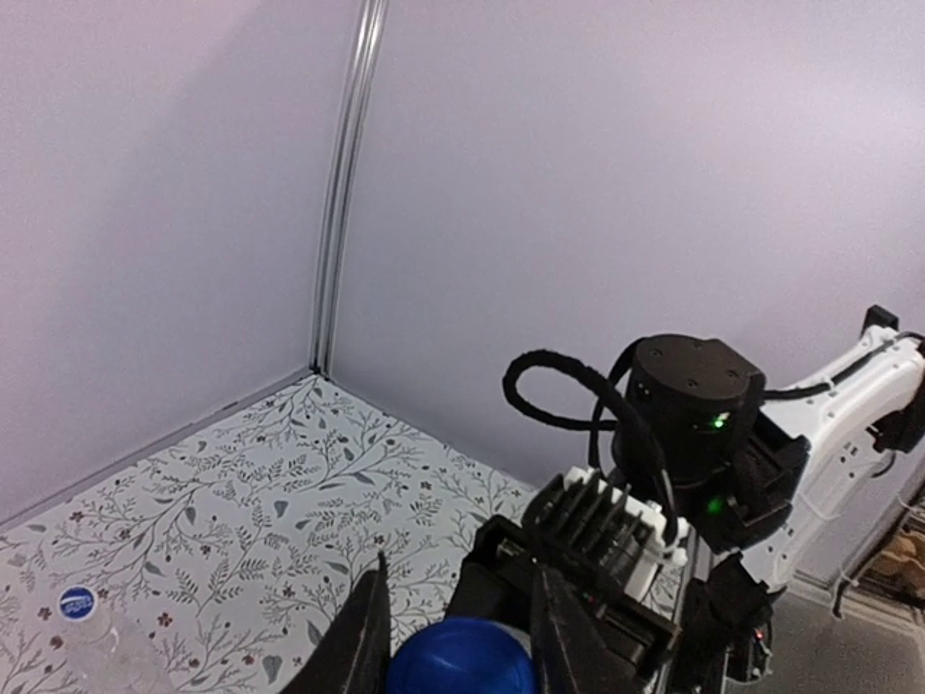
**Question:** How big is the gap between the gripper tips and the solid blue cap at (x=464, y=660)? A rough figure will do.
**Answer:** 2 centimeters

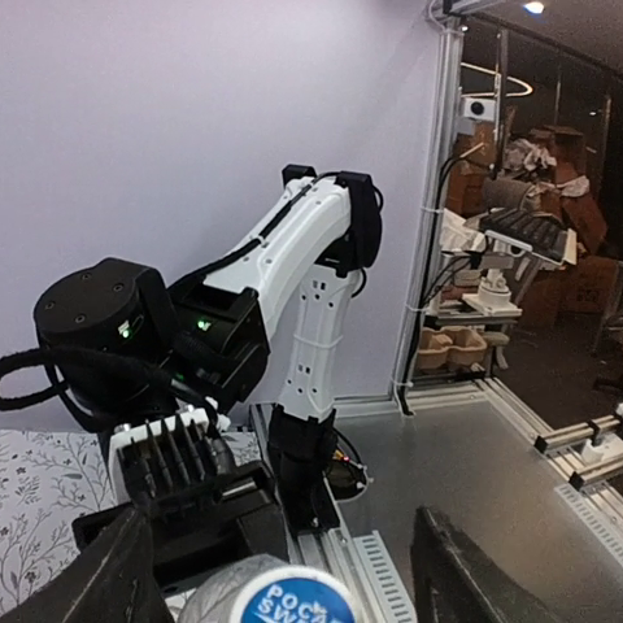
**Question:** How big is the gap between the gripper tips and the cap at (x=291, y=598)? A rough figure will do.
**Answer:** 2 centimeters

